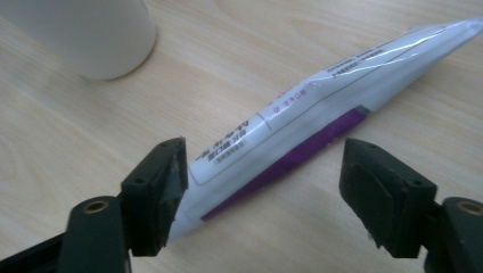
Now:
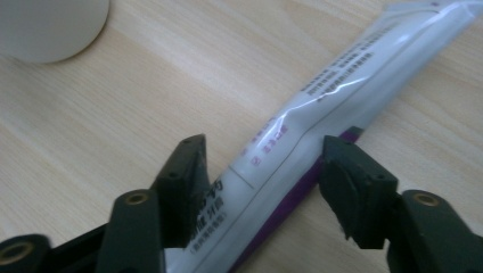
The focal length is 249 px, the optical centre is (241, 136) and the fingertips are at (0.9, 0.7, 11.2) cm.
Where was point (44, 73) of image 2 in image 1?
[106, 87]
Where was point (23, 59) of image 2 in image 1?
[89, 77]
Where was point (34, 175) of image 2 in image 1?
[99, 164]
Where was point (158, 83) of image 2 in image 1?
[196, 87]
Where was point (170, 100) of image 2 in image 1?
[206, 99]
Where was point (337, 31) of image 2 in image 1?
[336, 36]
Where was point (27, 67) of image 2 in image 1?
[93, 84]
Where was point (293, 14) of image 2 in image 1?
[298, 27]
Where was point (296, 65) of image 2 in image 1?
[305, 64]
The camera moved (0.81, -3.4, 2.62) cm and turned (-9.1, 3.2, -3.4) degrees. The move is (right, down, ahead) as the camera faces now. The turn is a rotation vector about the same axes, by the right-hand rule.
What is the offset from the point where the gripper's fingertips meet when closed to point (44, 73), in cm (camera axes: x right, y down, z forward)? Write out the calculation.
In image 1: (106, 87)
Lens distortion: small
With the camera's turn undone = (106, 87) rotated by (9.1, -3.2, 3.4) degrees = (85, 33)
Shift in x = 85 - 44 = 41 px
Pixels from centre = 85 - 241 = -156 px
Depth = (focal length · move right - pixels from centre · move ahead) / shift = (249 · 0.81 - (-156) · 2.62) / 41 = (201.69 - (-408.72)) / 41 = 610.41 / 41 = 14.9 cm
Right of the camera = (x - centre x) · depth / focal length = (44 - 241) · 14.9 / 249 = -11.8 cm
Down from the camera = (y - centre y) · depth / focal length = (73 - 136) · 14.9 / 249 = -3.8 cm
From the fingertips = (right, down, depth) - fingertips = (-11.8, -3.8, 14.9) - (0.9, 0.7, 11.2) = (-12.7, -4.5, 3.7) cm
Between the fingers? no
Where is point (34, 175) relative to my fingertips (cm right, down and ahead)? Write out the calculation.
In image 1: (99, 164)
Lens distortion: small
With the camera's turn undone = (99, 164) rotated by (9.1, -3.2, 3.4) degrees = (80, 115)
Shift in y = 115 - 175 = -60 px
Pixels from centre = 115 - 136 = -21 px
Depth = (focal length · move down - pixels from centre · move ahead) / shift = (249 · (-3.4) - (-21) · 2.62) / (-60) = (-846.6 - (-55.02)) / (-60) = -791.58 / (-60) = 13.2 cm
Right of the camera = (x - centre x) · depth / focal length = (34 - 241) · 13.2 / 249 = -11.0 cm
Down from the camera = (y - centre y) · depth / focal length = (175 - 136) · 13.2 / 249 = 2.1 cm
From the fingertips = (right, down, depth) - fingertips = (-11.0, 2.1, 13.2) - (0.9, 0.7, 11.2) = (-11.9, 1.4, 2.0) cm
Between the fingers? no
